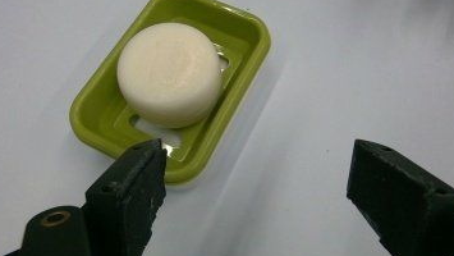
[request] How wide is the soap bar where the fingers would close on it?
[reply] 67mm.
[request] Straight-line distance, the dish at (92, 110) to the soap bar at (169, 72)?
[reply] 58mm.
